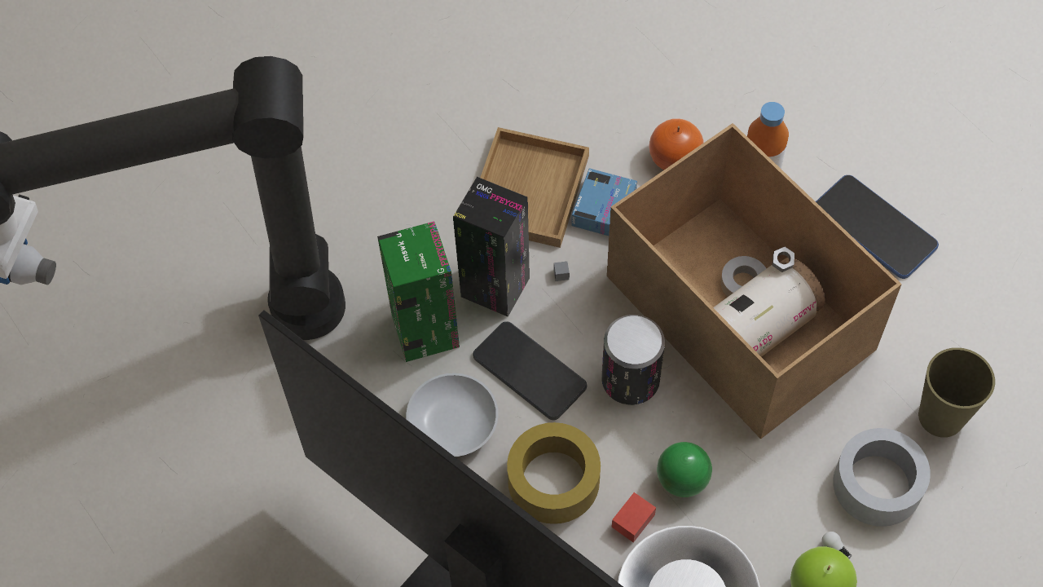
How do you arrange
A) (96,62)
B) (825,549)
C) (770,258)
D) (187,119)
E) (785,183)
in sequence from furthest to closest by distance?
1. (96,62)
2. (770,258)
3. (785,183)
4. (825,549)
5. (187,119)

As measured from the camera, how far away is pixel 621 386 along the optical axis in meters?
1.976

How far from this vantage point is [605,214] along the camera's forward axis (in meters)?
2.125

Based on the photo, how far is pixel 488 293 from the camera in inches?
80.87

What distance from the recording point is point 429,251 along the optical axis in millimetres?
1907

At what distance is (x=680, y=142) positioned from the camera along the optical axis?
7.004 feet

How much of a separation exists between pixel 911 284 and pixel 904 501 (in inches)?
13.07

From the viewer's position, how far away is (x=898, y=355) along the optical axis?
204.7cm

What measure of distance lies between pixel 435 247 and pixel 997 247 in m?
0.764

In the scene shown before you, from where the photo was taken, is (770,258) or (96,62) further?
(96,62)

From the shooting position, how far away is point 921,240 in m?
2.121

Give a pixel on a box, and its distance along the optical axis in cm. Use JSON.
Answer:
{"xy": [600, 200], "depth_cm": 213.6}

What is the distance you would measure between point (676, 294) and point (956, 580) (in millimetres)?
473

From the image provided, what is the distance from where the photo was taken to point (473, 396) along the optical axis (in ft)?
6.624

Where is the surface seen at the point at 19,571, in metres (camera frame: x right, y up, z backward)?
(-0.603, -0.334, -1.924)

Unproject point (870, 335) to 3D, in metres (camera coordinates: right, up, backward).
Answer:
(0.432, -0.052, -1.980)

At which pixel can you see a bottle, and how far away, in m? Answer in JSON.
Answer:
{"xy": [32, 267], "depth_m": 1.918}

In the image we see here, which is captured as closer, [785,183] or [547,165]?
[785,183]

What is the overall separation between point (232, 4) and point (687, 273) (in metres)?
0.792
